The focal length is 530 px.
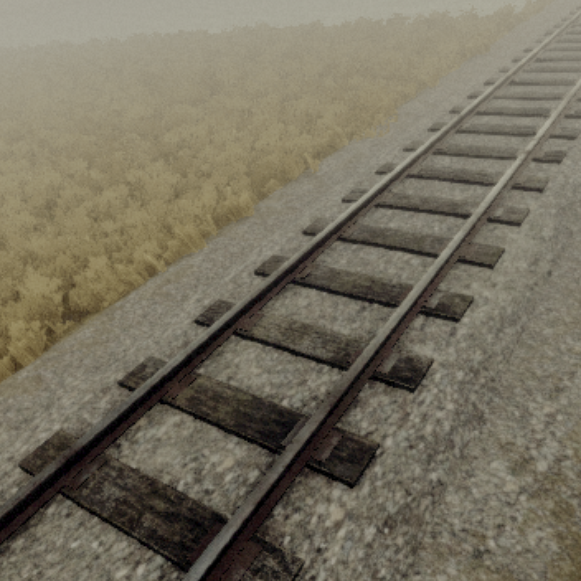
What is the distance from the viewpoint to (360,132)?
11966mm

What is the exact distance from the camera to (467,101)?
1293 centimetres

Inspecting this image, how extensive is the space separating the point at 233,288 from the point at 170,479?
9.83ft

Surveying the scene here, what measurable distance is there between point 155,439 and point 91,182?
25.7 ft

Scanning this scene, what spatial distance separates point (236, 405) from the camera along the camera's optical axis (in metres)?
4.62

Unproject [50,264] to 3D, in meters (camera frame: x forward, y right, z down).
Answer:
(7.73, -3.64, -0.37)

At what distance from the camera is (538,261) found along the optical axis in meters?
6.83

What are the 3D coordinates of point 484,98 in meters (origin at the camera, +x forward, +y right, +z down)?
(12.26, 3.84, -3.78)

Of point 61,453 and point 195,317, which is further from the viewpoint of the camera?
point 195,317

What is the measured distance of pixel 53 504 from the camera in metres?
3.75

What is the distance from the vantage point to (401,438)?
4.31 meters

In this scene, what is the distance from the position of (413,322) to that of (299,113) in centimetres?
1007

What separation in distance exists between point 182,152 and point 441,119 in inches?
218

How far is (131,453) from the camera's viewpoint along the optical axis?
4.21 metres

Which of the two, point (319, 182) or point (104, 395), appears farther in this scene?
point (319, 182)

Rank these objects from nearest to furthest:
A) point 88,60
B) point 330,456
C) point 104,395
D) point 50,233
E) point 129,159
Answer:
point 330,456 < point 104,395 < point 50,233 < point 129,159 < point 88,60

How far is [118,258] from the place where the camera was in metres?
8.66

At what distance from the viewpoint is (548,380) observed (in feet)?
16.7

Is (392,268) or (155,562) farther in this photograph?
(392,268)

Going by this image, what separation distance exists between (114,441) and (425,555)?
8.52ft

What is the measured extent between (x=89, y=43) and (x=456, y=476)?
1253 inches

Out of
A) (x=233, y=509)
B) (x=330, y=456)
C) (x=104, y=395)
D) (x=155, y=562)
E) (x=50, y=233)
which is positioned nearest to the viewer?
(x=155, y=562)

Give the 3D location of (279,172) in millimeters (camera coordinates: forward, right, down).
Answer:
(11019, -294, -2237)
